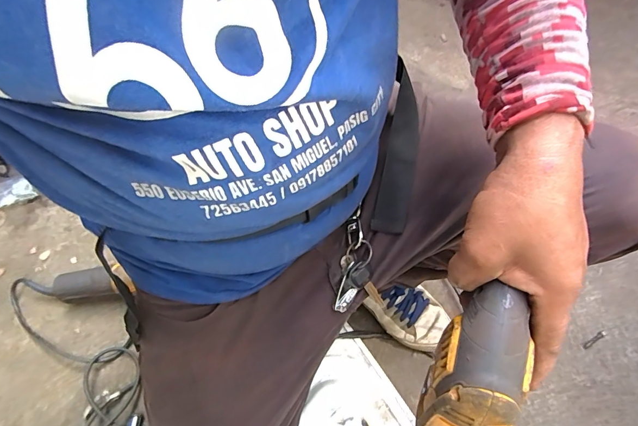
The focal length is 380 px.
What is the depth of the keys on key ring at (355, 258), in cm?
38.7
